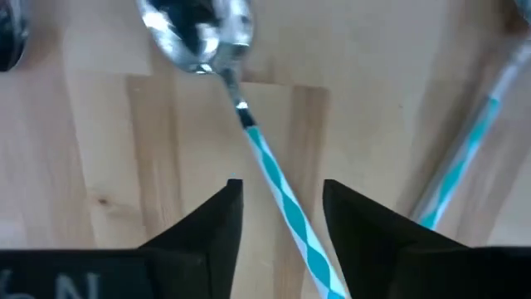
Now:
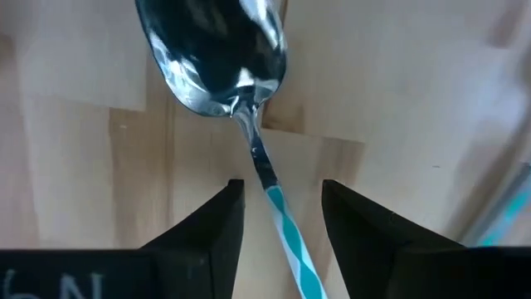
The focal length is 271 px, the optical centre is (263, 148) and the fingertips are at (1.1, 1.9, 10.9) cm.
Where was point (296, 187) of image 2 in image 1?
[275, 130]
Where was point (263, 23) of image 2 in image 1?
out of view
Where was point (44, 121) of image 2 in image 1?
[81, 91]
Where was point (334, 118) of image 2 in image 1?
[301, 67]
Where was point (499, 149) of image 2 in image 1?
[462, 85]
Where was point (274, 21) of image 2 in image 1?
out of view
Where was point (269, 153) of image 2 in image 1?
[249, 103]
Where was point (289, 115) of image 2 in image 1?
[262, 69]
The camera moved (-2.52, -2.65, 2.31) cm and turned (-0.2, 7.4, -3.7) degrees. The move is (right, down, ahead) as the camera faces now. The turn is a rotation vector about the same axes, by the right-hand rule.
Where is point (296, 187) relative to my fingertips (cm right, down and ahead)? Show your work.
Same point in image 1: (275, 130)
Lens distortion: small
Without the rotation = (275, 130) rotated by (0.2, -7.4, 3.7) degrees = (241, 129)
Shift in y = 129 − 187 = -58 px
Pixels from centre = 129 − 148 = -19 px
Depth = (focal length × move down − pixels from centre × move ahead) / shift = (271 × (-2.65) − (-19) × 2.31) / (-58) = (-718.15 − (-43.89)) / (-58) = -674.26 / (-58) = 11.6 cm
Right of the camera = (x − centre x) × depth / focal length = (296 − 263) × 11.6 / 271 = 1.4 cm
Down from the camera = (y − centre y) × depth / focal length = (187 − 148) × 11.6 / 271 = 1.7 cm
From the fingertips = (right, down, depth) − fingertips = (1.4, 1.7, 11.6) − (1.1, 1.9, 10.9) = (0.3, -0.2, 0.7) cm
If I closed now, would that point be between the fingertips? maybe
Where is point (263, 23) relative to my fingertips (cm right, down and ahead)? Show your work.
Same point in image 1: out of view, so can't triangulate
Estimated depth ≈ 9.0 cm
Right of the camera = (x − centre x) × depth / focal length = (263 − 263) × 9.0 / 271 = 0.0 cm
Down from the camera = (y − centre y) × depth / focal length = (23 − 148) × 9.0 / 271 = -4.2 cm
From the fingertips = (right, down, depth) − fingertips = (0.0, -4.2, 9.0) − (1.1, 1.9, 10.9) = (-1.1, -6.1, -1.9) cm
If I closed now, would that point be between the fingertips? no
